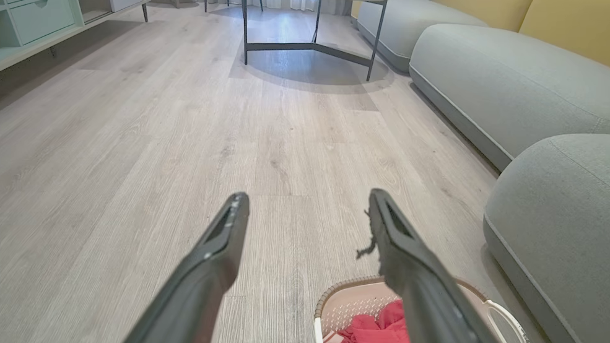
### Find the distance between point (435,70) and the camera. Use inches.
Approximately 55.7 in

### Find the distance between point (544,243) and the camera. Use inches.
Approximately 21.2 in

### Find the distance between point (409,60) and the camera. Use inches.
Approximately 69.9 in

